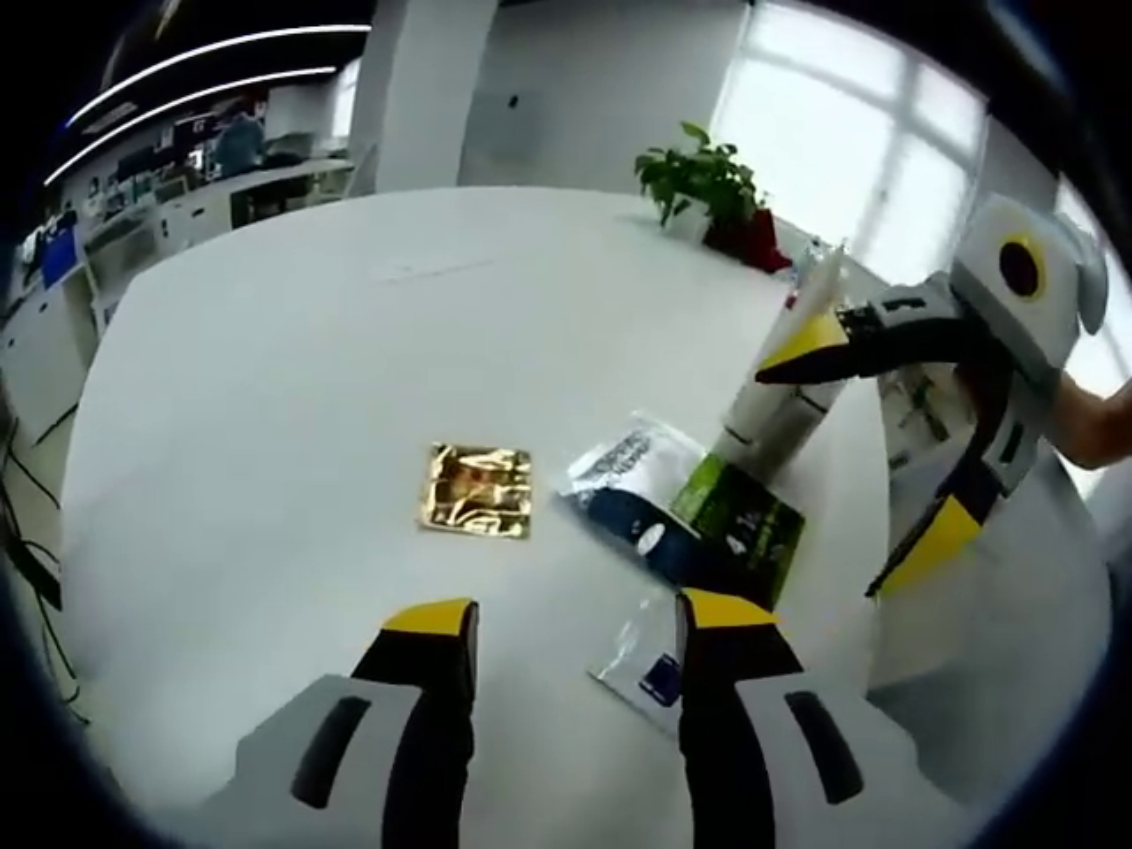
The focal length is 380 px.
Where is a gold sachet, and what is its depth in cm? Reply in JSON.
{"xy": [478, 490], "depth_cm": 20.9}
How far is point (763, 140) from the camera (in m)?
1.638
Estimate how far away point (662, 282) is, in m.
0.565
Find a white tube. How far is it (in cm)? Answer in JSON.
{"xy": [775, 411], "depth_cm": 22.9}
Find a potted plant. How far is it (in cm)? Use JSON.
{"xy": [708, 186], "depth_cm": 79.0}
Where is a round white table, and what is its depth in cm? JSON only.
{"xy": [266, 390], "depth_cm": 21.9}
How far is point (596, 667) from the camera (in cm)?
14.9
